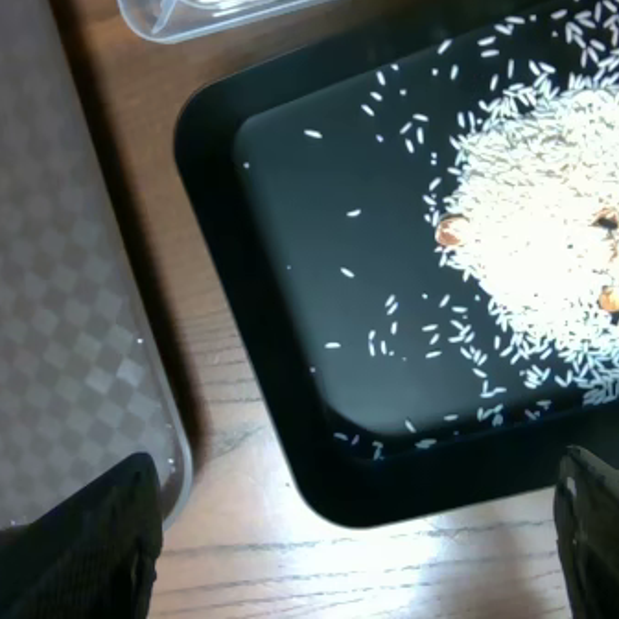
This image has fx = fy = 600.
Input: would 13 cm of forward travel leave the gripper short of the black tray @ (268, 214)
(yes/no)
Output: Yes
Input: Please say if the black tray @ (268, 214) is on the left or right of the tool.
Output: left
